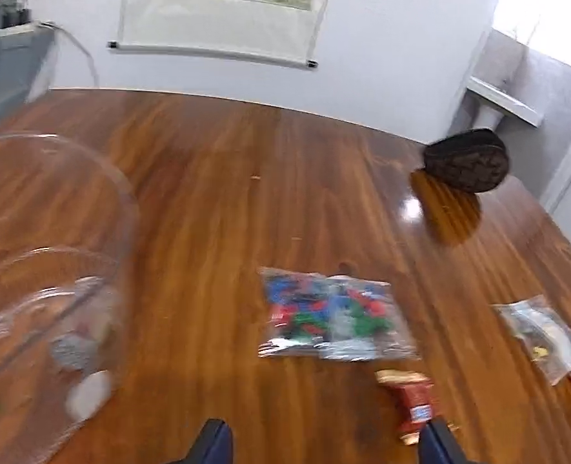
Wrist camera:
(1) Depth to the spot at (x=120, y=342), please. [millimeters]
Solution: roughly 217 mm
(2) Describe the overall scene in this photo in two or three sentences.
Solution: A glossy brown wooden table holds several small items, including clear plastic packets with colourful contents and a small red and gold wrapped item. A dark pouch sits toward the far right, and part of a clear, rounded container shows on the left. Behind the table is a pale wall with a white hanging sheet or board, and two dark gripper tips show at the bottom edge.
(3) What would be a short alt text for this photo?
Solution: Small packets and a dark pouch on a glossy wooden table
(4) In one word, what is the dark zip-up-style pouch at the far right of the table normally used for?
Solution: Storage
(5) Could you estimate how far the red foil-wrapped candy at (x=412, y=401) is from the camera? [millimeters]
Solution: roughly 226 mm
(6) How distant is the red foil-wrapped candy at (x=412, y=401) from the spot at (x=120, y=342)? [millimeters]
Solution: roughly 187 mm
